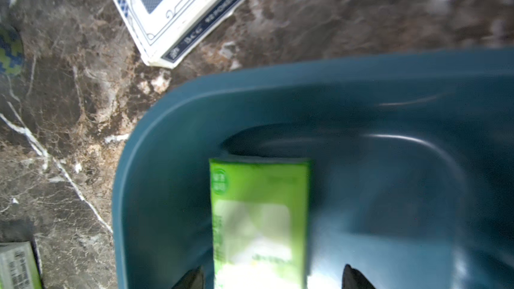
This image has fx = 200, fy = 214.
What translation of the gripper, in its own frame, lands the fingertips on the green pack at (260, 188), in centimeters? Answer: left 0.6; up 3.5; forward 1.7
